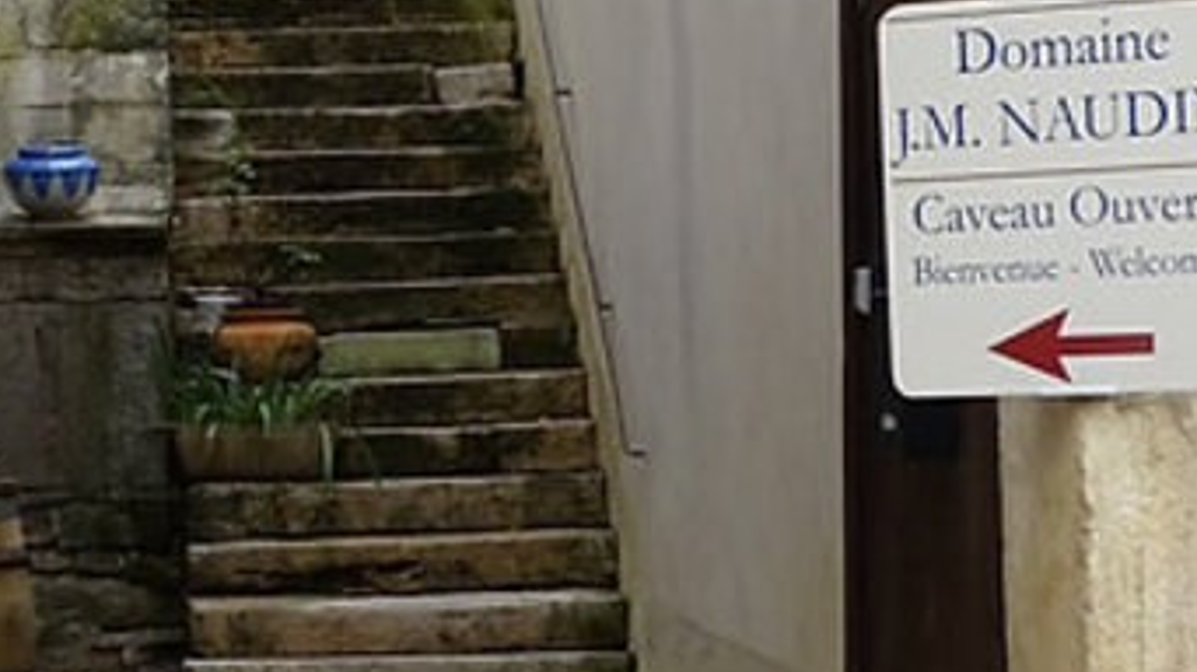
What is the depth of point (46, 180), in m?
10.555
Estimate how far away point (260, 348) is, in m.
10.211
